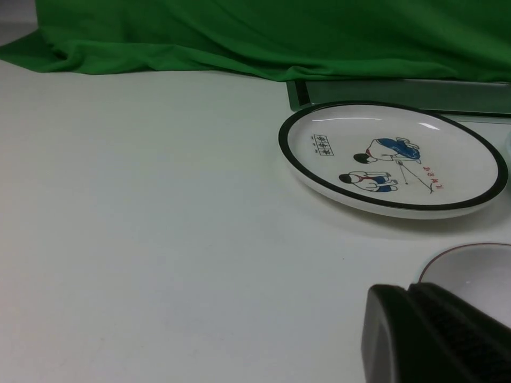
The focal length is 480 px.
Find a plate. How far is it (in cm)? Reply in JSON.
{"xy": [384, 156], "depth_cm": 44.3}
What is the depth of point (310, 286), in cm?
31.4
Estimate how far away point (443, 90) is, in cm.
58.3
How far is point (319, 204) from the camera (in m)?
0.390
